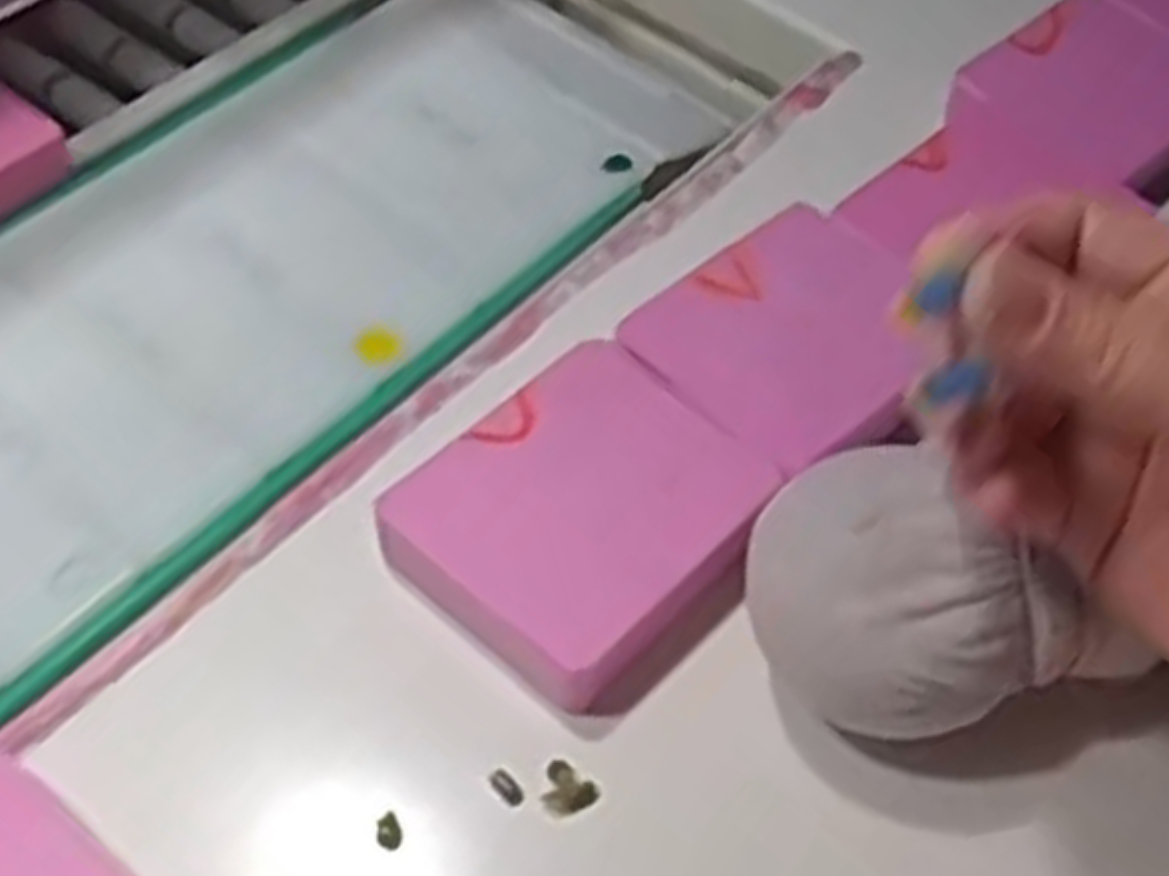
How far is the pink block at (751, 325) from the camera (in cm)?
42.2
